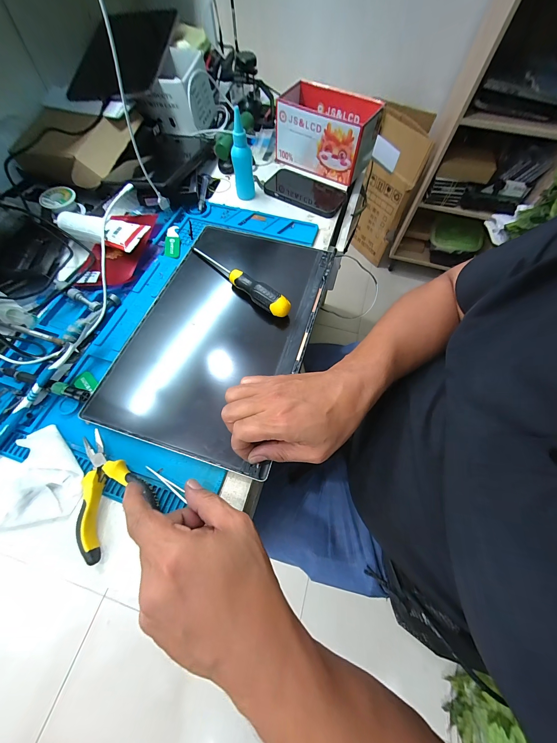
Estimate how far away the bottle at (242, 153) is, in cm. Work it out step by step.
Edges: (237, 105), (245, 200)
True size parallel to the image plane ≈ 16.2 cm
Size in pixels = √((245 − 237)² + (200 − 105)²) = 95 px
Focal length ≈ 260 px
Distance from the camera = focal length × true size ÷ size in pixels = 260 × 16.2 ÷ 95 = 44.3 cm
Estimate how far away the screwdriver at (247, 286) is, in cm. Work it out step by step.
Edges: (192, 250), (288, 313)
True size parallel to the image plane ≈ 16.2 cm
Size in pixels = √((288 − 192)² + (313 − 250)²) = 115 px
Distance from the camera = focal length × true size ÷ size in pixels = 260 × 16.2 ÷ 115 = 36.6 cm
